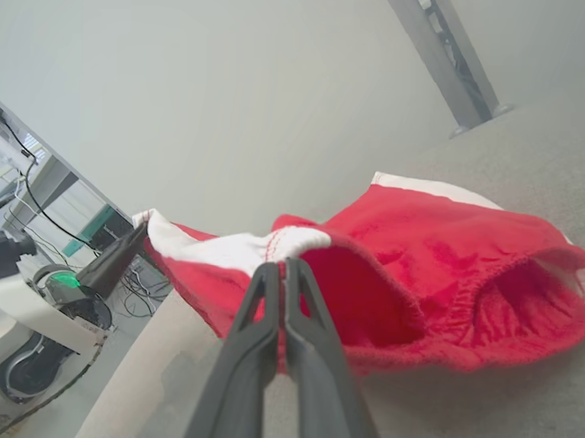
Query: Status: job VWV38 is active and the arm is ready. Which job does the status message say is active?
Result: Job VWV38
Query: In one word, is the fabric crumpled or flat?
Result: Crumpled
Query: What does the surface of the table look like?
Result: It is a plain, pale grey surface with no bold pattern.
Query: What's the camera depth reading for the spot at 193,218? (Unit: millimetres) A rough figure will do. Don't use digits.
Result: One thousand eighty-eight millimetres
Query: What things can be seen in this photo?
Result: Fabric, gripper fingers, another robot arm, cables, a table and a metal post.
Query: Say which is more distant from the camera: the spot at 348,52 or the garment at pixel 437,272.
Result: The spot at 348,52
